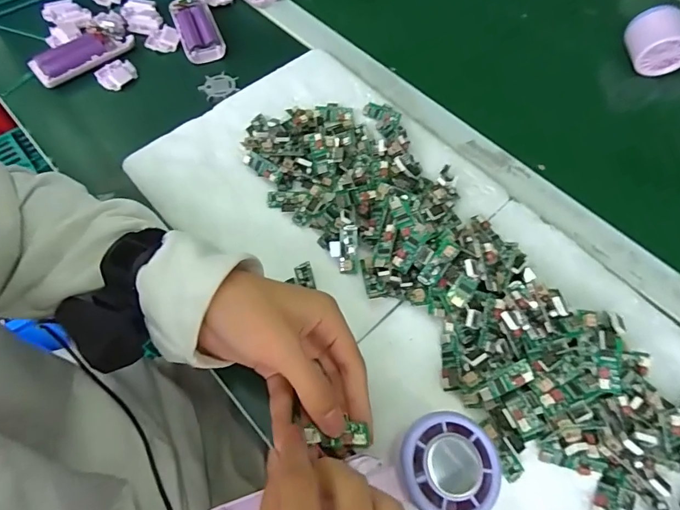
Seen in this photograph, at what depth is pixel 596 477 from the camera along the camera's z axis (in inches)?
11.99

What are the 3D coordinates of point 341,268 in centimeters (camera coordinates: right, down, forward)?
(0.0, 1.0, 36.3)

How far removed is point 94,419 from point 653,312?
462mm

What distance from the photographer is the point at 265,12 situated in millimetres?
515

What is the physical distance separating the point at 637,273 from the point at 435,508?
27.1 cm

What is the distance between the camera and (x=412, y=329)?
345 millimetres

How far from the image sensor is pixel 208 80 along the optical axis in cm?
46.2

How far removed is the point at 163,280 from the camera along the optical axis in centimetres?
27.2

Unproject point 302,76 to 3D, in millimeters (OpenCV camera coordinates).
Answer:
(-40, -191, 452)

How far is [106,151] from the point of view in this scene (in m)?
0.417

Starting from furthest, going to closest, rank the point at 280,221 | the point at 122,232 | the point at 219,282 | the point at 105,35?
the point at 105,35 > the point at 280,221 > the point at 122,232 > the point at 219,282

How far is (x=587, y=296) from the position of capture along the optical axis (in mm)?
369

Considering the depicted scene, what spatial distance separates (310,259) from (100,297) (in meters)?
0.155

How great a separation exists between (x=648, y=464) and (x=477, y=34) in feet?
3.362

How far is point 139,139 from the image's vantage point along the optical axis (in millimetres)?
419

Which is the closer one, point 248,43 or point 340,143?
point 340,143

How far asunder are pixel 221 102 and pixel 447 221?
0.849 ft

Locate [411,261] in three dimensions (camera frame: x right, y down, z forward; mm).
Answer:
(55, 4, 343)

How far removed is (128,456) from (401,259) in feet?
0.900

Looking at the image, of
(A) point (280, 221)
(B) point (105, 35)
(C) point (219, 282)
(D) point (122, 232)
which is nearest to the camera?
(C) point (219, 282)

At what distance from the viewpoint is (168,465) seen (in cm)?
37.6

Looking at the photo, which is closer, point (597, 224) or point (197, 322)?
point (197, 322)

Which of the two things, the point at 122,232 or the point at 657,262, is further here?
the point at 657,262
